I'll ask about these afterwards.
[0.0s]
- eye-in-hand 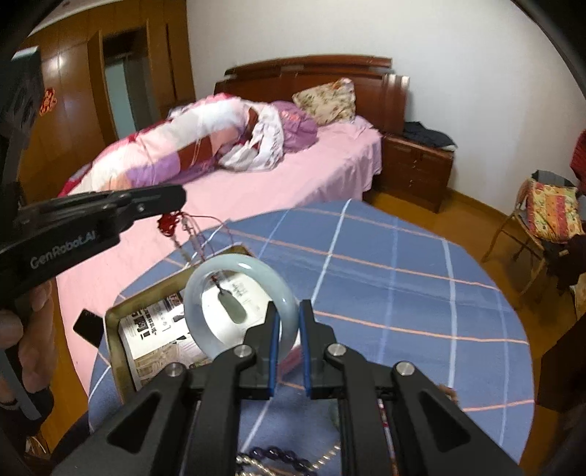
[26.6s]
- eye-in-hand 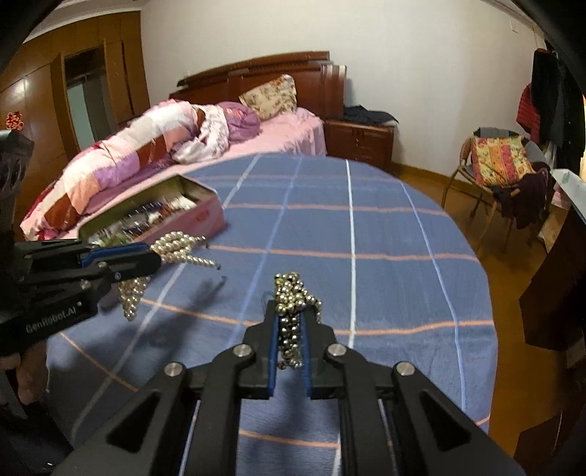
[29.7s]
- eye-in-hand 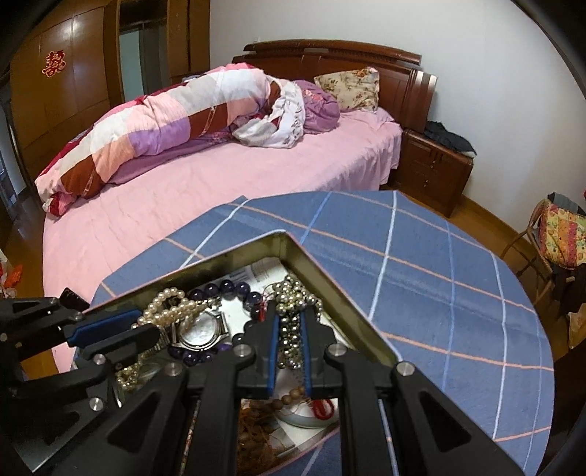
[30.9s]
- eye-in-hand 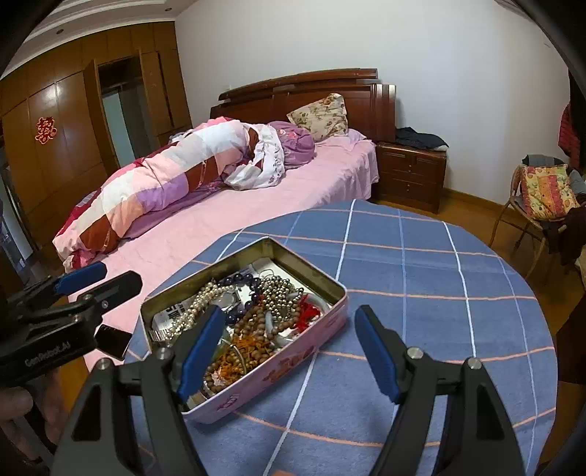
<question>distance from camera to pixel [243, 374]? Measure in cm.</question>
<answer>It's 17.9 cm away.</answer>
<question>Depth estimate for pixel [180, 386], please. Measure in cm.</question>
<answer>The depth is 6.1 cm.</answer>
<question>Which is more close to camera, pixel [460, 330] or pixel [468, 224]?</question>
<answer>It's pixel [460, 330].</answer>
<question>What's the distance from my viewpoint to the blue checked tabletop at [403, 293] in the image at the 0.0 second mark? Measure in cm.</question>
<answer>24.9 cm.</answer>
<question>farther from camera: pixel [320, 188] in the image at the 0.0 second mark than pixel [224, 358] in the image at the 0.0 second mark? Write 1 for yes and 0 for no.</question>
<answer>1</answer>
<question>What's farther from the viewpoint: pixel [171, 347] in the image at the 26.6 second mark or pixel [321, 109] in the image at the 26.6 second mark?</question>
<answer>I'd go with pixel [321, 109] in the image at the 26.6 second mark.</answer>
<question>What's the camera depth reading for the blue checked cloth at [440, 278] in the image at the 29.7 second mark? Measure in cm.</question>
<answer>The blue checked cloth at [440, 278] in the image at the 29.7 second mark sits about 20.8 cm away.</answer>
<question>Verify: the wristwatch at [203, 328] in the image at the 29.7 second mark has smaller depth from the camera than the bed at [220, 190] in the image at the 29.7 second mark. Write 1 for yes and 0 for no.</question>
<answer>1</answer>
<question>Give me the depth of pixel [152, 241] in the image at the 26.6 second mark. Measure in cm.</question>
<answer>21.2 cm, roughly.</answer>
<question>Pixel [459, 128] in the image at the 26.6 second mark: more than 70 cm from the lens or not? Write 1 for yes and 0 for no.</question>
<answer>1</answer>
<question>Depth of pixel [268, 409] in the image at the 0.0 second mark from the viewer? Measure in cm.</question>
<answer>That's 17.0 cm.</answer>
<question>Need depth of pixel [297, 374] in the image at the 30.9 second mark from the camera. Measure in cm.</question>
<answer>19.6 cm, roughly.</answer>
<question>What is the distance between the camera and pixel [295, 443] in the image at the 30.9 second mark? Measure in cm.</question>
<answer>13.9 cm from the camera.</answer>
